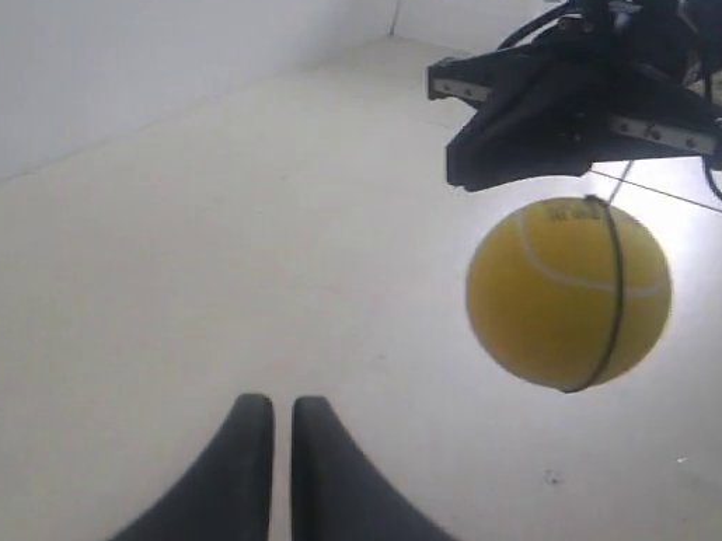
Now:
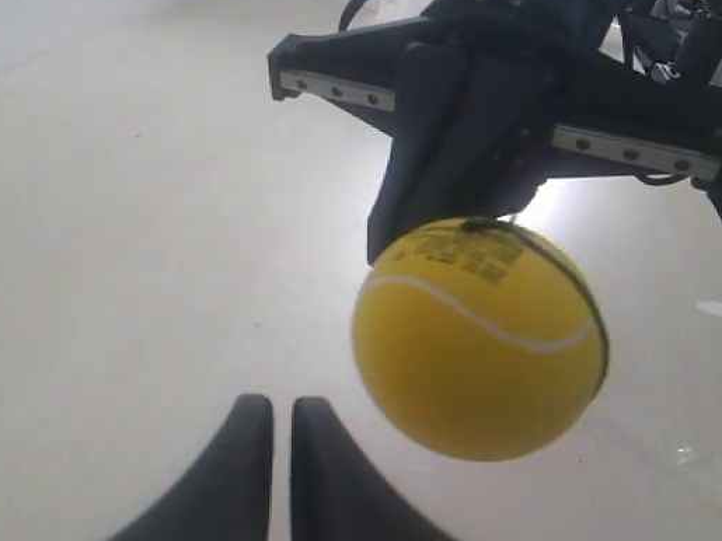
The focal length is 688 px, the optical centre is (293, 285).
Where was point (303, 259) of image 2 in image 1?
[427, 303]
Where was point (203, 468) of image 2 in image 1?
on the gripper
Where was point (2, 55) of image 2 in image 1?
[172, 104]
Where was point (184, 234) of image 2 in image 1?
[320, 272]
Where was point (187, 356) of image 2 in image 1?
[320, 380]
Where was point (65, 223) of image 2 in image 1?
[220, 254]
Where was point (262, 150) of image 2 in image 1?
[394, 199]
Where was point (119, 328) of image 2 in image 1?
[263, 349]
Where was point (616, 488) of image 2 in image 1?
out of view
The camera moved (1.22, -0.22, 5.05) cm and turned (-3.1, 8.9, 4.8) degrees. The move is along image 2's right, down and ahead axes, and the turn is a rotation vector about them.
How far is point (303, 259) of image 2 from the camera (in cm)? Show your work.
Same point in image 1: (427, 303)
Lens distortion: small
Without the rotation = (427, 303) rotated by (3.1, -8.9, -4.8) degrees = (318, 259)
Disparity in x = 318 − 303 = 15 px
Pixels from centre = 318 − 293 = 25 px
Depth = (focal length × move right − pixels from centre × move ahead) / disparity = (688 × 1.22 − 25 × 5.05) / 15 = (839.36 − 126.25) / 15 = 713.11 / 15 = 47.5 cm
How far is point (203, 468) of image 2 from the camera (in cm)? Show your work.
Same point in image 1: it moves with the camera, so can't triangulate
Estimated depth ≈ 8.7 cm
